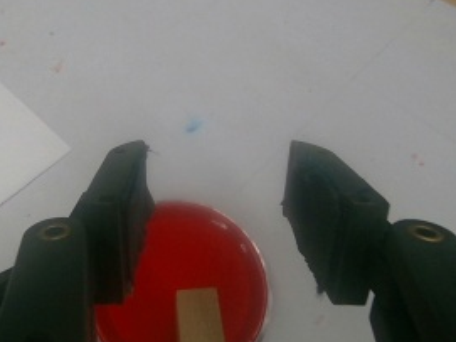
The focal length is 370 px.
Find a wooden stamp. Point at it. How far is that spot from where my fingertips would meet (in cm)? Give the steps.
Where the fingertips would meet: pixel (216, 181), depth ≈ 11.2 cm
Wooden stamp: pixel (199, 325), depth ≈ 12.4 cm
Forward = object depth - fingertip depth = 12.4 - 11.2 = 1.2 cm
Right of the fingertips ≈ -0.5 cm
Down from the fingertips ≈ 5.0 cm
Total distance = √(forward² + right² + down²) = √(1.2² + (-0.5)² + 5.0²) = 5.2 cm
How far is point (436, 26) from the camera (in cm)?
30.2
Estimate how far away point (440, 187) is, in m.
0.21
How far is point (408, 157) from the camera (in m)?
0.22
